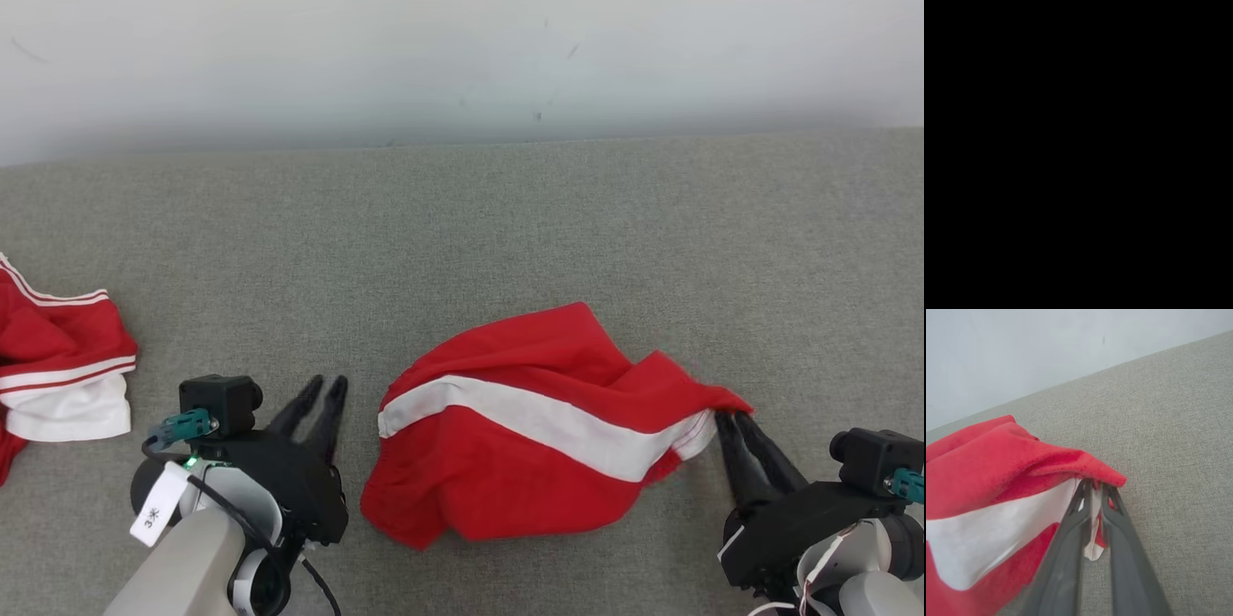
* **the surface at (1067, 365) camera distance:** 503mm
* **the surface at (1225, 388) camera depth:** 189mm
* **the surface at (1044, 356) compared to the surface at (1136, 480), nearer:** The surface at (1136, 480)
